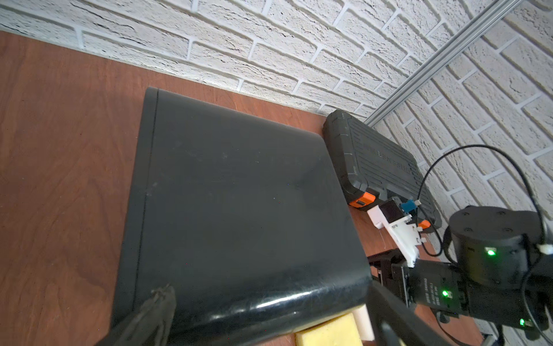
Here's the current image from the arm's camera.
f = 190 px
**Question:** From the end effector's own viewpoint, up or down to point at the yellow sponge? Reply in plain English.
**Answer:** Move down in the image.

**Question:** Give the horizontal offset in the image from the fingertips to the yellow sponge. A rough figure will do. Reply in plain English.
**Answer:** 10 cm to the right to line up with the yellow sponge.

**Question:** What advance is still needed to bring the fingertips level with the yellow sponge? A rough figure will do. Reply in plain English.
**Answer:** 11 cm.

